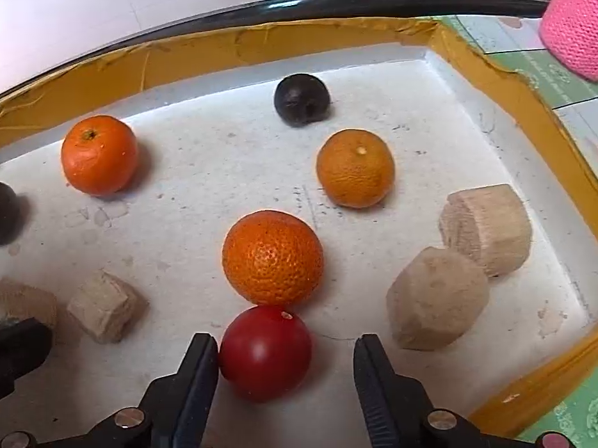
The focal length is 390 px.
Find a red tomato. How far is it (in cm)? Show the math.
Pixel: (266, 351)
Endpoints: (230, 382), (301, 321)
Size in the image = √((301 − 230)² + (382 − 321)²) = 94 px
Physical size ≈ 2.8 cm
Depth = focal length × physical size / size in the image = 390 × 2.8 / 94 = 11.6 cm
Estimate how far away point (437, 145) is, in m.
0.181
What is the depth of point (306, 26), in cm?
17.2
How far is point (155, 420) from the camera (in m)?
0.075
